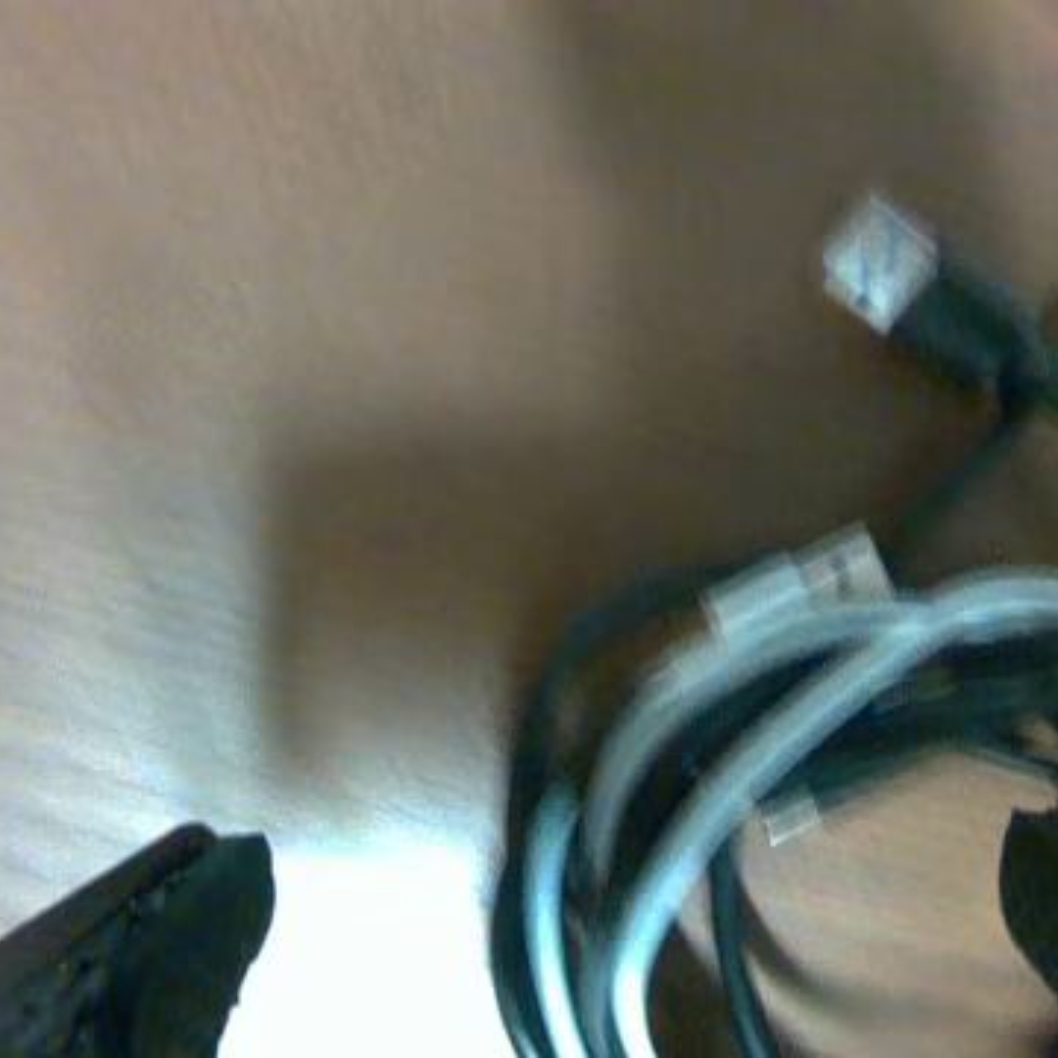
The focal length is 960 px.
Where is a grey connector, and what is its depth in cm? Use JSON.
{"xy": [880, 248], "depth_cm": 14.9}
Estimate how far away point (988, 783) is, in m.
0.154
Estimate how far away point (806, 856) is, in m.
0.148
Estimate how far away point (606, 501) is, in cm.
14.2
